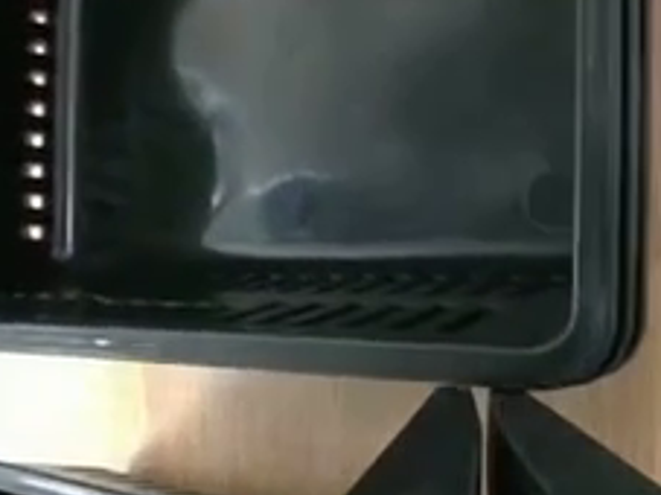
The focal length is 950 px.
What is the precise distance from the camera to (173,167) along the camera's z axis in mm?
223

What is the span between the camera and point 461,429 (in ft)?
0.299

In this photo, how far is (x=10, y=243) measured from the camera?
0.726ft

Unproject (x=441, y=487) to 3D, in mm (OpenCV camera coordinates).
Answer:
(9, 20, 77)

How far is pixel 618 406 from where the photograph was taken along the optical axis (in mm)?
164

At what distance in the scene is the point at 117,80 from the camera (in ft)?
0.756

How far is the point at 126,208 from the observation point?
0.745 ft

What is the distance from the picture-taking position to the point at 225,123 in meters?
0.219

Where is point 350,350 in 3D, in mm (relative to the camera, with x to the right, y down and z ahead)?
(3, 15, 140)

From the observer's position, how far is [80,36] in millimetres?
234

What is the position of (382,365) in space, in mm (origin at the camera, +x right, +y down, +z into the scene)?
(8, 17, 136)

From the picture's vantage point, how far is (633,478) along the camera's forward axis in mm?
78
